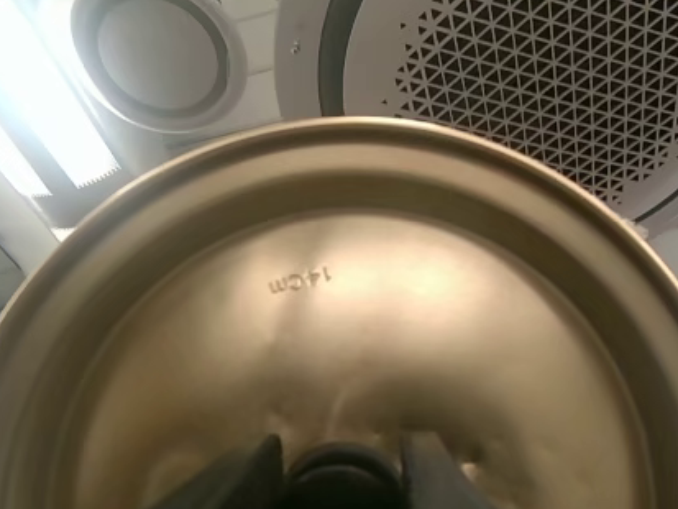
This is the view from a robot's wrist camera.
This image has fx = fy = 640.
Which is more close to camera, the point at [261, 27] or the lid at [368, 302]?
the lid at [368, 302]
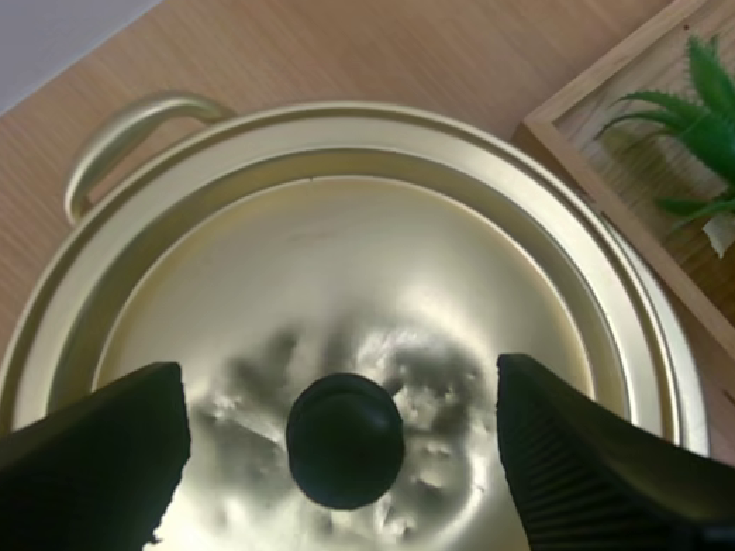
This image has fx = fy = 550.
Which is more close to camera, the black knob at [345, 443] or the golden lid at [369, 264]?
the black knob
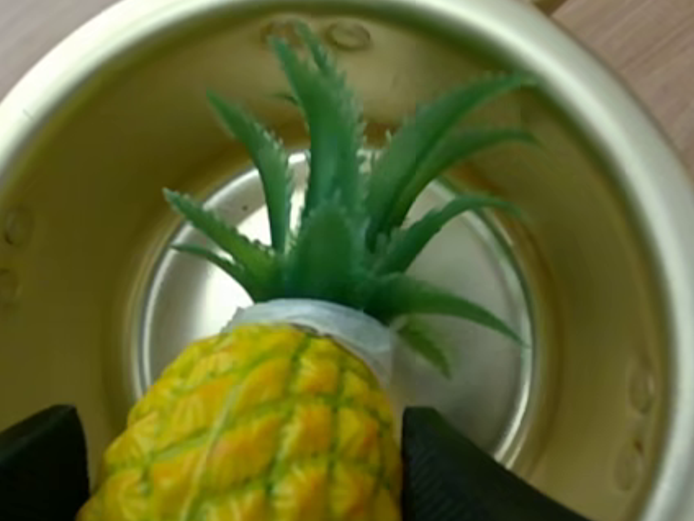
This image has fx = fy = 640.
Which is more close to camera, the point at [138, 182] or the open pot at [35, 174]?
the open pot at [35, 174]
